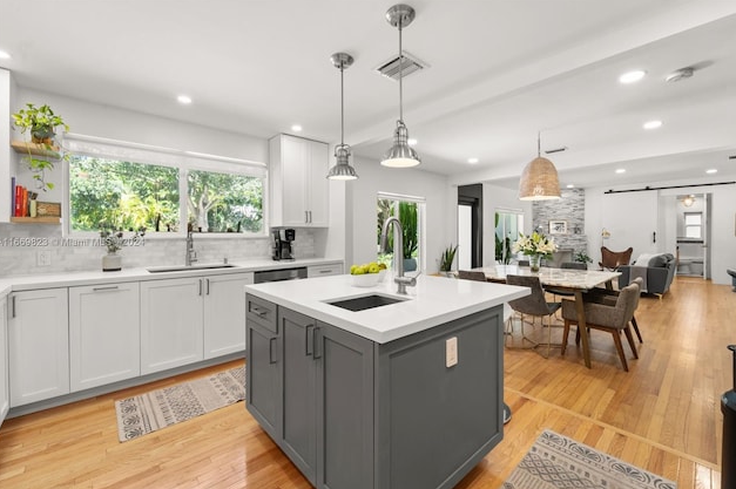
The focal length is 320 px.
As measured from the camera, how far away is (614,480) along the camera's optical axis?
5.46 ft

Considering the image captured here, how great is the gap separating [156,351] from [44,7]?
2.46 m

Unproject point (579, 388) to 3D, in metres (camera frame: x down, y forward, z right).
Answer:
(1.18, 2.64, 1.73)

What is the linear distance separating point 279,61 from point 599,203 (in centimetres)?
996

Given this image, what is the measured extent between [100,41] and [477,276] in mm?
3847

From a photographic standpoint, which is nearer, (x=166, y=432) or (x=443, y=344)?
(x=443, y=344)

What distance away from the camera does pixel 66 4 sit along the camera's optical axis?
1804 millimetres

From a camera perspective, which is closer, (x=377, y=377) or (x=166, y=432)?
(x=377, y=377)

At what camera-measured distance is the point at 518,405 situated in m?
2.41

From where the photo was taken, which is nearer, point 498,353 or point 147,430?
point 498,353

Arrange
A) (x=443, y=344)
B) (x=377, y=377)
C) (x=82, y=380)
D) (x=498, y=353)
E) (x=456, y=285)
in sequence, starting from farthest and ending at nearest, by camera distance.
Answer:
(x=82, y=380), (x=456, y=285), (x=498, y=353), (x=443, y=344), (x=377, y=377)

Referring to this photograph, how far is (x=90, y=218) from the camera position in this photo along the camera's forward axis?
312 centimetres

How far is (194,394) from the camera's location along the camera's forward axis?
2621 millimetres

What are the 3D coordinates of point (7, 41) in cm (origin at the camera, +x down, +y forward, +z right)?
(-133, 213, -236)

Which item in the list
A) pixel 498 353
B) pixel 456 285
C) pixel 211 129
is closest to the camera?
pixel 498 353

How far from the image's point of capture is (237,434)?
2109 mm

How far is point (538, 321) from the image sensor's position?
4584mm

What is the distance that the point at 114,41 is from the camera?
6.99 ft

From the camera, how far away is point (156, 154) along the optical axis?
3.46m

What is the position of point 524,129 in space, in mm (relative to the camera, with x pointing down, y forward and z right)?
(-1437, 4031, 1956)

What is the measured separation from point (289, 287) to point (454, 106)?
2193mm

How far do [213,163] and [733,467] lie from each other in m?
4.51

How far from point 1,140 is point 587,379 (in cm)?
504
